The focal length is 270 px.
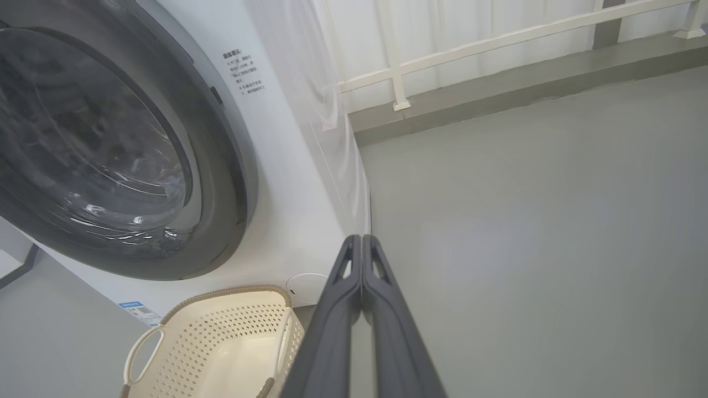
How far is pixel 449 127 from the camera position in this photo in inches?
44.65

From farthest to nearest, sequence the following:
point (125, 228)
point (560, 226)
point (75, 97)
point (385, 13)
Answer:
1. point (385, 13)
2. point (560, 226)
3. point (125, 228)
4. point (75, 97)

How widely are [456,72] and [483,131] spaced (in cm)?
41.1

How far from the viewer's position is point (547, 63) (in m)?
1.15

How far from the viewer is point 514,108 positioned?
1081mm

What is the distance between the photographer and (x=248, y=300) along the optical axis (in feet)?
1.80

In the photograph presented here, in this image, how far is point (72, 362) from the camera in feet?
2.40

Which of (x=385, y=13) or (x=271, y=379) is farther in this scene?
(x=385, y=13)

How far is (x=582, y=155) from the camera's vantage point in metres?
0.75

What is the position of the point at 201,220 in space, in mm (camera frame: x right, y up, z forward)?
(-229, 2, 407)

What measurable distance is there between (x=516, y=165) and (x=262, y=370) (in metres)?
0.87

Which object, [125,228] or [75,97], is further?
[125,228]

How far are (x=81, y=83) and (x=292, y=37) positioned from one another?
0.29 metres

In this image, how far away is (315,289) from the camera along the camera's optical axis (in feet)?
1.86

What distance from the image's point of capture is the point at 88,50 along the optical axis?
26.5cm

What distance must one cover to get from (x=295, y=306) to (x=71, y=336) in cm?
81.6

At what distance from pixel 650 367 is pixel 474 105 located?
1.00 m

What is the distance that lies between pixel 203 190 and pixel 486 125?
3.449 feet

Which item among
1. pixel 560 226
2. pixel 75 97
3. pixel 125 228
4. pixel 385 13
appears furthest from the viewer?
pixel 385 13

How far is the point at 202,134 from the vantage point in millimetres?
309

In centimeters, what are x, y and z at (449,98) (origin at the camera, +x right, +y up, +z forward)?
(42.6, 54.3, 117.7)

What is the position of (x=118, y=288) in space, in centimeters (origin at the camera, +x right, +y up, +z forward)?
(-52.8, -15.0, 59.6)

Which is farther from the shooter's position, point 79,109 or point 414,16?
point 414,16
